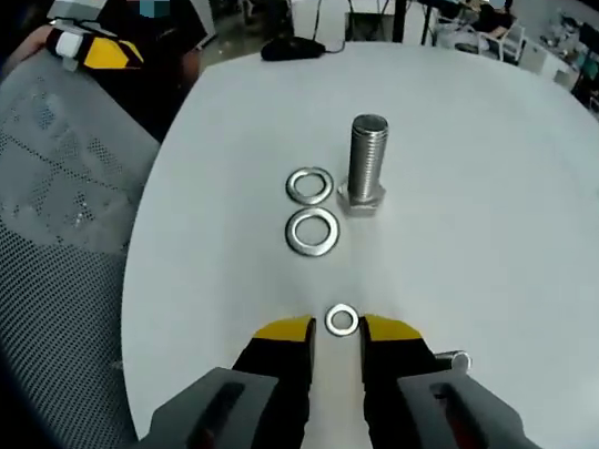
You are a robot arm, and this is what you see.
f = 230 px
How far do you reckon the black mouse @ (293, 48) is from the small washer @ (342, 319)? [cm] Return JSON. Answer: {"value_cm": 39.0}
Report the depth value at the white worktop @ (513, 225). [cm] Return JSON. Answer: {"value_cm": 13.2}
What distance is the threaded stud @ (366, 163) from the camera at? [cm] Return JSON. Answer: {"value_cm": 12.0}
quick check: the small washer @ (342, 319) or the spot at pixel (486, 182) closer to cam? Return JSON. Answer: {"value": "small washer @ (342, 319)"}
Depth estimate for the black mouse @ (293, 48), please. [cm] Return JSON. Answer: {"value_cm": 30.7}
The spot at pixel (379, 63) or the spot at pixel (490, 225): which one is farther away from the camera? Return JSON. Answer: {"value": "spot at pixel (379, 63)"}
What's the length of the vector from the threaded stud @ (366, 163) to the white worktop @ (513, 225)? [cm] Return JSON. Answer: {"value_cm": 14.1}
